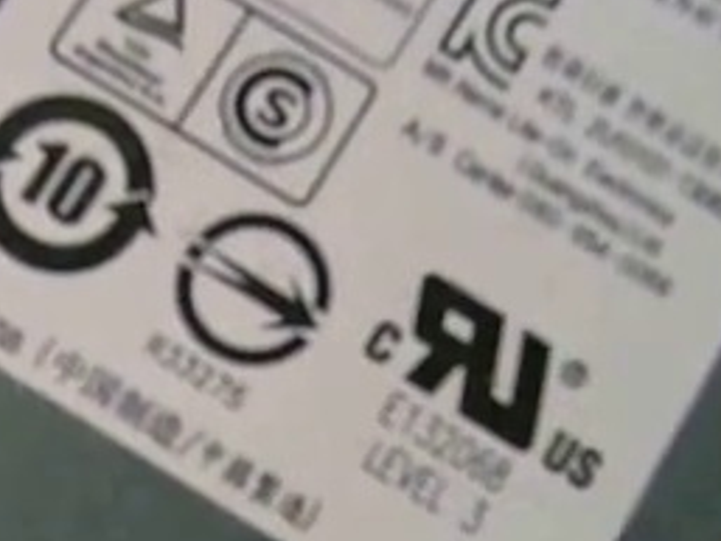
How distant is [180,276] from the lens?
1.66 inches

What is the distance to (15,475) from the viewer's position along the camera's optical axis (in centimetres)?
4.0

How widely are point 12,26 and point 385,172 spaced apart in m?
0.02

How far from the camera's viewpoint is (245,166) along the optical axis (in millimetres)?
44

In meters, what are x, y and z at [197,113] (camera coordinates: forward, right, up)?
(0.043, -0.006, 0.006)

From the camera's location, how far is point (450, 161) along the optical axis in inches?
1.79

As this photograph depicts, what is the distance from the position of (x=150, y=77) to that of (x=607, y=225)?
0.062 feet

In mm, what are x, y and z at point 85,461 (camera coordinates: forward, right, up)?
(40, -10, -7)

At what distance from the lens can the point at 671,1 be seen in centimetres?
4.9

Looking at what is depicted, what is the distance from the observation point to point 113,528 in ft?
0.13

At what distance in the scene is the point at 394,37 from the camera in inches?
1.80

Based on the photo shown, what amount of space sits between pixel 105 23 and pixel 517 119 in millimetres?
17

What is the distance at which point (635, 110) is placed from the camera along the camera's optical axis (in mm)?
47

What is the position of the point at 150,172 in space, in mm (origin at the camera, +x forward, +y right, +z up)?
(43, -8, 4)

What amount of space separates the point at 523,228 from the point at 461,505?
0.01 meters

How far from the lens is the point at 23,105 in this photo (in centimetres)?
4.2
